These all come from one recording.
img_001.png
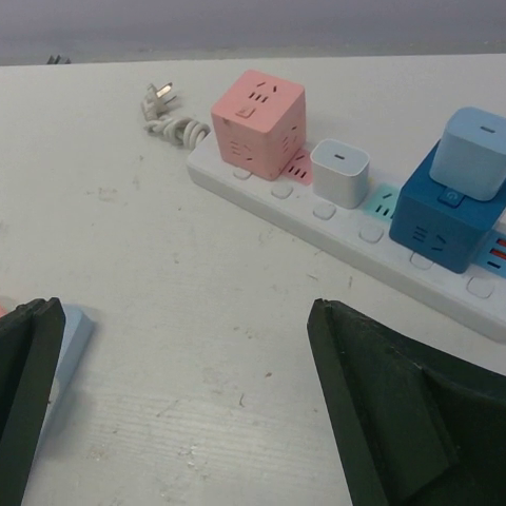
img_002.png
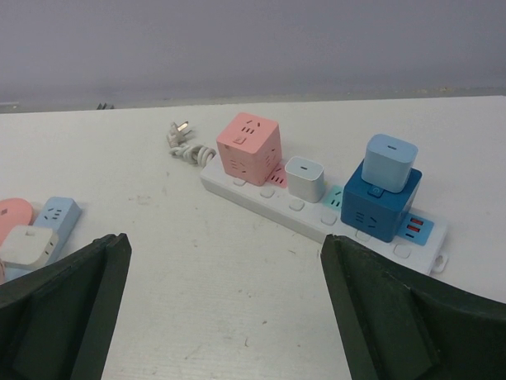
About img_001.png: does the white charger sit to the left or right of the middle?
right

